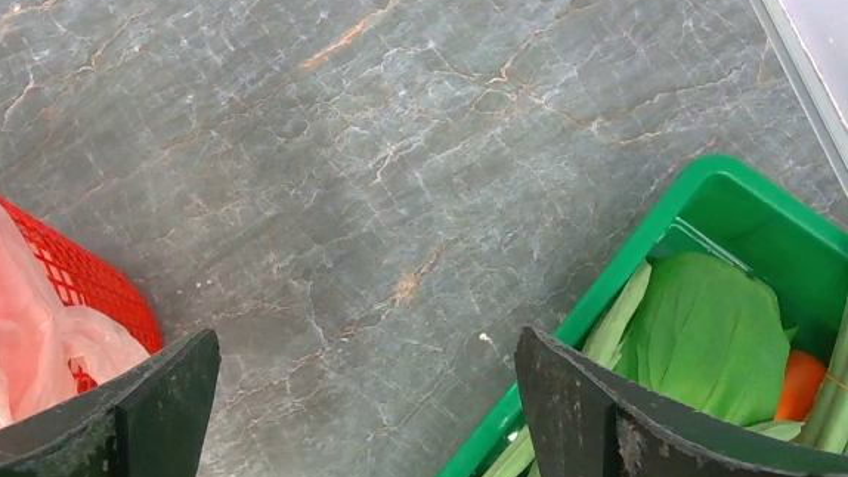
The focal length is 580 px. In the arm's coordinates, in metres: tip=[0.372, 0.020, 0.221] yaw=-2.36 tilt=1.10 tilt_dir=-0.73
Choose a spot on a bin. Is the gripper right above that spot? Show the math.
Bin: pixel (65, 273)
Spot straight below the gripper: (409, 376)
Offset right in the picture: about -0.147 m
Offset up in the picture: about 0.043 m
Picture right, in the arm's axes = (cos(yaw), sin(yaw)) = (cos(-2.36), sin(-2.36)) = (-0.710, -0.704)
Picture up, in the arm's axes = (-sin(yaw), cos(yaw)) = (0.704, -0.710)
Move = offset right * picture right + offset up * picture up = -0.147 * (-0.710, -0.704) + 0.043 * (0.704, -0.710) = (0.135, 0.073) m
Goal = tip + move = (0.372, 0.020) + (0.135, 0.073) = (0.507, 0.093) m
Distance to move = sqrt(0.135^2 + 0.073^2) = 0.153 m
Lined up (within 0.02 m)? 0.153 >= 0.02, so no
